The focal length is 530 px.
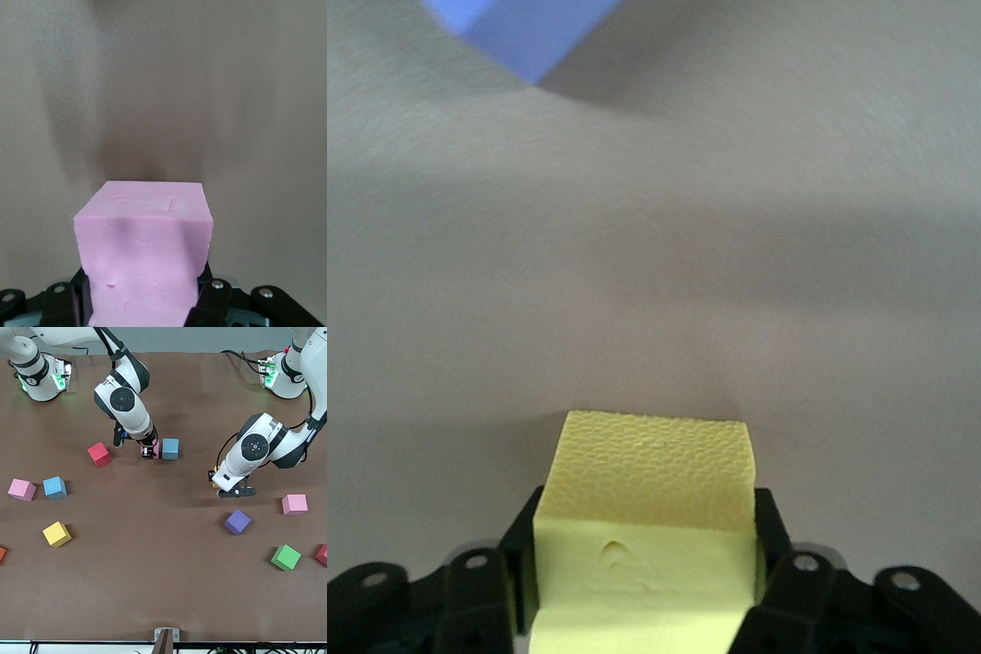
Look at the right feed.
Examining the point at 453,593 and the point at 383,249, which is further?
the point at 383,249

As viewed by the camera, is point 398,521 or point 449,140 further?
point 398,521

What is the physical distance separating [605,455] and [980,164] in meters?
0.145

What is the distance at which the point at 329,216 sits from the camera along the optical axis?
165 mm

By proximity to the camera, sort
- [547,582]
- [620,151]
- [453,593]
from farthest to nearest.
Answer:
1. [620,151]
2. [547,582]
3. [453,593]

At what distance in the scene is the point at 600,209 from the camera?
0.162 meters

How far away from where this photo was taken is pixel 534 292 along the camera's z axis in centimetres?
17.1

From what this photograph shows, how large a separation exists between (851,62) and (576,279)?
10.4 cm

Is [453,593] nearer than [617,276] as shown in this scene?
Yes

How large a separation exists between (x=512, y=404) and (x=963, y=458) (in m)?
0.162

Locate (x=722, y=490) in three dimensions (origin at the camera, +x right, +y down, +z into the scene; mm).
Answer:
(19, 45, 145)

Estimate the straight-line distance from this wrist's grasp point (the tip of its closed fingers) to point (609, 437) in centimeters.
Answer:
3.2

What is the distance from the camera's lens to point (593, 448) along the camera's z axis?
16.1cm

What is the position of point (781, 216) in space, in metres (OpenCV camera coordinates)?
(0.039, -0.034, 0.162)

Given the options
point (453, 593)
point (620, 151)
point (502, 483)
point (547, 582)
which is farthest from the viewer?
point (502, 483)

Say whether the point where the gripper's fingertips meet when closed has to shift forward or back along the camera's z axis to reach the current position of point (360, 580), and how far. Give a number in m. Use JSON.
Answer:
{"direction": "back", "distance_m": 0.055}

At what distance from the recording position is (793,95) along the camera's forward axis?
0.497 feet

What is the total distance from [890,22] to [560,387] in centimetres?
14.9

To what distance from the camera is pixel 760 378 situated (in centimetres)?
17.8

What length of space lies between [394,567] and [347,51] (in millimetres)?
137

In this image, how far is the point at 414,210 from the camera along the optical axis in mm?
164

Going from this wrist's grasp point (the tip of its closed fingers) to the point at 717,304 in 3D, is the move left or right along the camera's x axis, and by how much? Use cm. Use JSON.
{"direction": "right", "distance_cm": 2.1}

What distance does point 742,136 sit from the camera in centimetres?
15.5

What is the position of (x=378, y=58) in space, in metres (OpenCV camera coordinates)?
(-0.077, -0.075, 0.152)

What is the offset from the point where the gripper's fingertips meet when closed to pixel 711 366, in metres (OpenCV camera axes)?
(0.020, -0.051, 0.013)

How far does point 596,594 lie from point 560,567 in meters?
0.012

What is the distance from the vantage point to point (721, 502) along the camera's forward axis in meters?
0.141
